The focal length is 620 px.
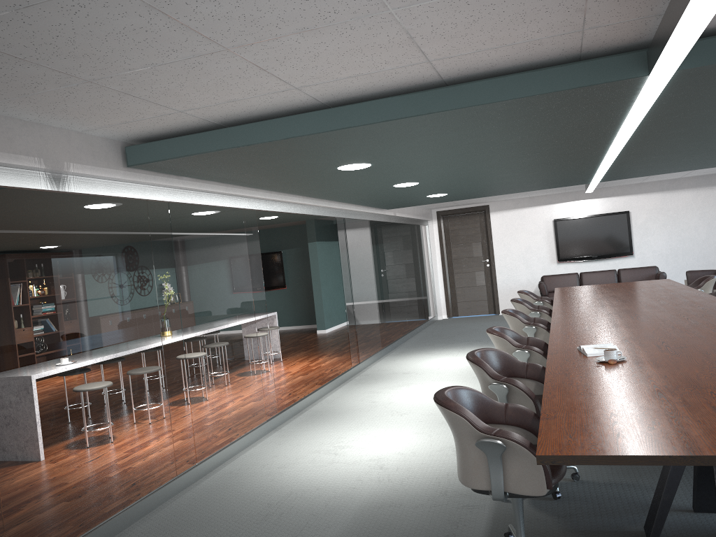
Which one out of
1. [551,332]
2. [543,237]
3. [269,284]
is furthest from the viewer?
[269,284]

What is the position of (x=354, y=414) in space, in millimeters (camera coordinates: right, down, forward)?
(-34, 1291, 5491)

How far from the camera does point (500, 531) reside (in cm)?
295

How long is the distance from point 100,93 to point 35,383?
1422mm

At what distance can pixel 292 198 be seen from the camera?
19.4 ft

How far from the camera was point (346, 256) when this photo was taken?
296 inches

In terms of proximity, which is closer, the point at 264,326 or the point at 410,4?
the point at 410,4

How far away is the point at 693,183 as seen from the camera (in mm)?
10891

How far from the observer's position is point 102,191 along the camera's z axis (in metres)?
3.54

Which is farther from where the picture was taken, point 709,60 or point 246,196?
point 246,196

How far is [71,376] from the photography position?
322cm

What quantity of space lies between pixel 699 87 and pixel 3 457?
374cm

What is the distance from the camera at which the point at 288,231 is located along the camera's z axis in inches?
525

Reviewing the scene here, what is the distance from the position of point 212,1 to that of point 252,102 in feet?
3.92

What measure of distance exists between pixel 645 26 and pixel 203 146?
2245 mm

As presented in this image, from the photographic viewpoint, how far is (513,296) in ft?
39.2

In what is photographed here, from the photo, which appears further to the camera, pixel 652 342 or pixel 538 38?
pixel 652 342

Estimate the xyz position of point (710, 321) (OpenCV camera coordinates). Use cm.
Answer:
(233, 35, 410)

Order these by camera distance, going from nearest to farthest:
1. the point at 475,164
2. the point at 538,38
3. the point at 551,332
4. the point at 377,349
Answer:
the point at 538,38, the point at 551,332, the point at 475,164, the point at 377,349

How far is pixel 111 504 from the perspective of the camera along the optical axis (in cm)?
340

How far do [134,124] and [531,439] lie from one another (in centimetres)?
253

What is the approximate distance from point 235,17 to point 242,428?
3.49 metres

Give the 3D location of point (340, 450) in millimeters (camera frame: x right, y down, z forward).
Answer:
(-129, 1316, 4481)
